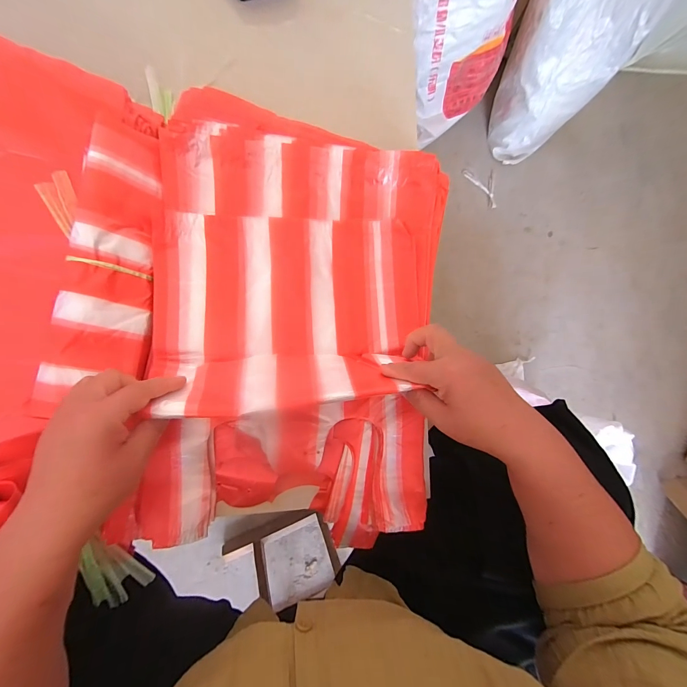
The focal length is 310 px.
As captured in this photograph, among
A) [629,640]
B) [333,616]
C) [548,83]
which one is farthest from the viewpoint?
[548,83]

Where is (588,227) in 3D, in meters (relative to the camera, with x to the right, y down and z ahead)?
(0.779, -0.369, 0.995)

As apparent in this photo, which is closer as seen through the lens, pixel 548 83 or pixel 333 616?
pixel 333 616

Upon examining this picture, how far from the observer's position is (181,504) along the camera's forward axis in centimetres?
33.5

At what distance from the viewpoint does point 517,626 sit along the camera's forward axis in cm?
33.4

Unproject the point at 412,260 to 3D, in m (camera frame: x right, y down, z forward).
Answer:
(0.087, -0.104, 0.391)

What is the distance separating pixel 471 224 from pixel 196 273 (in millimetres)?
864

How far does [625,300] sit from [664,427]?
0.406 meters

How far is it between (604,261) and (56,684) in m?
1.406

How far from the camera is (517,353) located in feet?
3.122

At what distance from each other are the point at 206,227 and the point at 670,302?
1.401 meters

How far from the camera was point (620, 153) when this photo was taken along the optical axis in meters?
1.021

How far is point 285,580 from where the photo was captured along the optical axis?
0.766m

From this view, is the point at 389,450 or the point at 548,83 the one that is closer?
the point at 389,450

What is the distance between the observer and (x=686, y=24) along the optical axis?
974mm

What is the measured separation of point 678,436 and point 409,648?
1.171 m

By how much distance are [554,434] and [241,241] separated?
0.379m

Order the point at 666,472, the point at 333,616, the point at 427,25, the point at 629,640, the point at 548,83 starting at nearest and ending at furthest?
the point at 629,640 < the point at 333,616 < the point at 427,25 < the point at 548,83 < the point at 666,472

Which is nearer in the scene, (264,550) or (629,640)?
(629,640)

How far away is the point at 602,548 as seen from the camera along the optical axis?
0.868ft

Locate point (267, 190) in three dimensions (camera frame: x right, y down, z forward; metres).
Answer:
(-0.092, -0.184, 0.375)

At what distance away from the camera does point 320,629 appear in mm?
289

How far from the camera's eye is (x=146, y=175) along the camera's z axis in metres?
0.346
